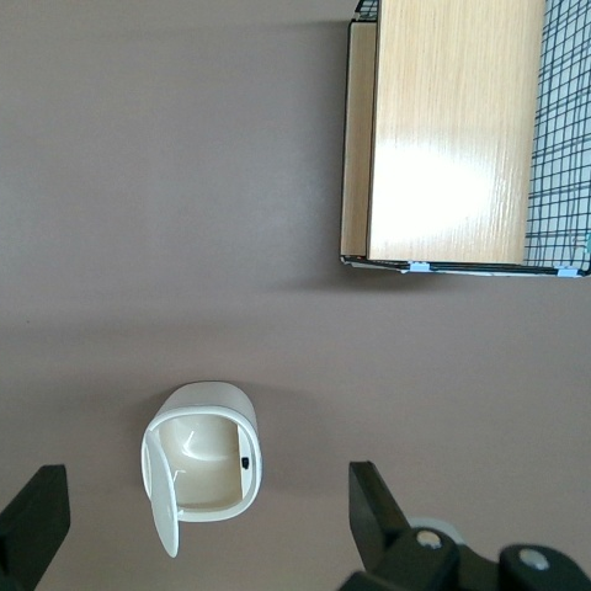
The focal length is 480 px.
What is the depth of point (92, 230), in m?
0.64
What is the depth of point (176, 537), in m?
0.48
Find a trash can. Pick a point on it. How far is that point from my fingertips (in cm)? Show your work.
Where the fingertips would meet: pixel (213, 459), depth ≈ 15.5 cm
Trash can: pixel (201, 443), depth ≈ 65.3 cm
Ahead = object depth − fingertip depth = 65.3 − 15.5 = 49.8 cm
Right of the fingertips ≈ -4.8 cm
Down from the fingertips ≈ 15.0 cm
Total distance = √(ahead² + right² + down²) = √(49.8² + (-4.8)² + 15.0²) = 52.2 cm
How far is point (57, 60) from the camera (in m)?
0.62
